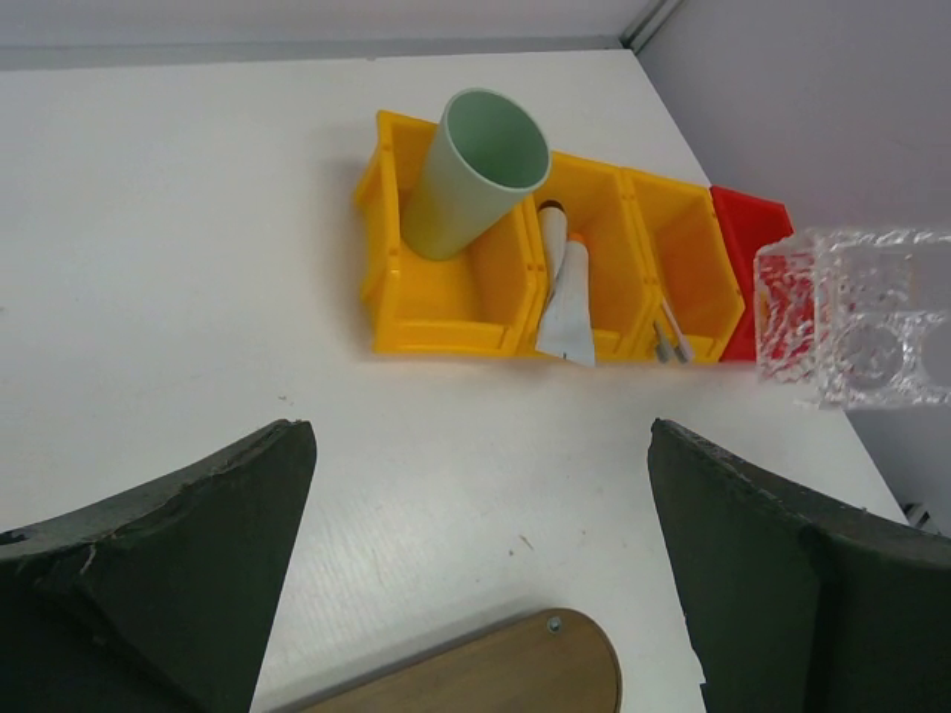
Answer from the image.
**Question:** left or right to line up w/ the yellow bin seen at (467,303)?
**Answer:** Left, that's it.

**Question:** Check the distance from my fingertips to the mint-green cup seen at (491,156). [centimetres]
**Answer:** 36.4 centimetres from the fingertips.

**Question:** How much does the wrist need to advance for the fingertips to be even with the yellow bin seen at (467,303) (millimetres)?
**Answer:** Estimated 282 millimetres.

